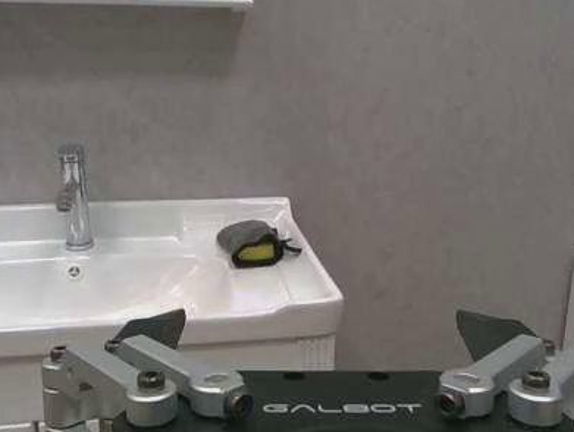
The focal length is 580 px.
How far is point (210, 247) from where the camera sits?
108.8 centimetres

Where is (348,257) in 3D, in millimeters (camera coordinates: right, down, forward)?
(134, 91, 1253)

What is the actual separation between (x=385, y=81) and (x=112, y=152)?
56.4 cm

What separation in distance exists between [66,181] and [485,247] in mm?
894

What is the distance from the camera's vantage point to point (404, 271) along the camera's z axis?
128.1cm

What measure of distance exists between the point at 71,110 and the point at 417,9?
710 millimetres

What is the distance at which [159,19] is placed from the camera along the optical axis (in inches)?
41.91

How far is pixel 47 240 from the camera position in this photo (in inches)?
43.49

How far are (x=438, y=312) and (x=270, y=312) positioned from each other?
688 millimetres

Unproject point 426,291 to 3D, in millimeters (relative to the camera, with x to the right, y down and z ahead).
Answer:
(315, 171, 1302)

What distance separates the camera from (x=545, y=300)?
135.3 cm

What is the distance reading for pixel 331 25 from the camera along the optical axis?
1120mm

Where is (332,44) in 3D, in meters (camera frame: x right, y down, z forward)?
(0.091, -0.341, 1.130)

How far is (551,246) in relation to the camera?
132.1cm

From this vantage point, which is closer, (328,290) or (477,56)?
(328,290)

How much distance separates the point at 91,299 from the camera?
103.6 centimetres

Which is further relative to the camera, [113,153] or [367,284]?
[367,284]

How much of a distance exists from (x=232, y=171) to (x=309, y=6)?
358mm

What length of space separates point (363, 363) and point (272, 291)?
0.48 meters

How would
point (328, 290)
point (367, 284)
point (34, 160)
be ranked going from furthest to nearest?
point (367, 284)
point (34, 160)
point (328, 290)

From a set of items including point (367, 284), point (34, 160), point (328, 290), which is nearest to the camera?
point (328, 290)

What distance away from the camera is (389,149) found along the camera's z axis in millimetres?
1205
